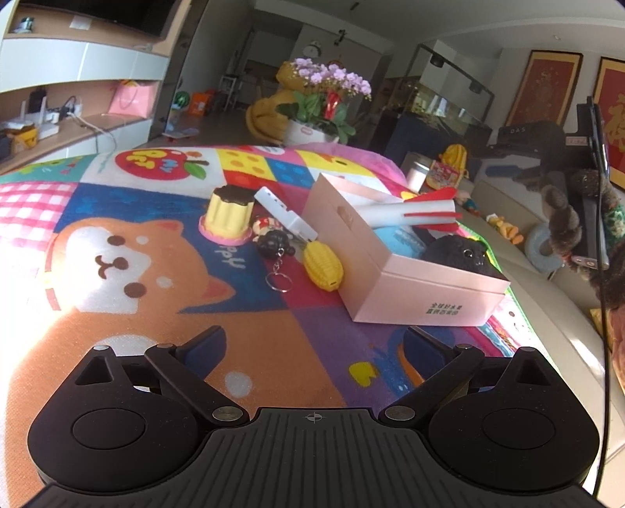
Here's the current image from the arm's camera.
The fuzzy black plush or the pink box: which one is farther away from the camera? The fuzzy black plush.
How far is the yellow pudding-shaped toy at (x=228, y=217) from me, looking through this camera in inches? 10.3 in.
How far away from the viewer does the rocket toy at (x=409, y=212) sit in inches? 14.6 in.
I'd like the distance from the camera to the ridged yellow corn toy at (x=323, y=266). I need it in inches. 10.0 in.
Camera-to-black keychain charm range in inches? 10.1 in.
